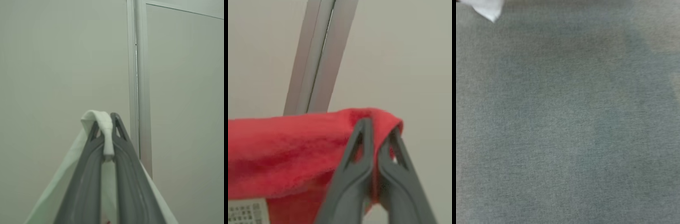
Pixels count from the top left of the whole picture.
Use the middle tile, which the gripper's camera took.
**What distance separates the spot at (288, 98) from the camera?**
approximately 0.484 m

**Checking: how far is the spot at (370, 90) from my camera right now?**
approximately 0.460 m

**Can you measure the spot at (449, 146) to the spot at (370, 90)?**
approximately 0.167 m

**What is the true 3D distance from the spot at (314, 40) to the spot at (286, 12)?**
approximately 0.057 m

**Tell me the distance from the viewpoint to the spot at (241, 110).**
approximately 0.500 m

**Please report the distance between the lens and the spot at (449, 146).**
approximately 0.463 m

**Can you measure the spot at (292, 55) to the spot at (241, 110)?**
approximately 0.130 m

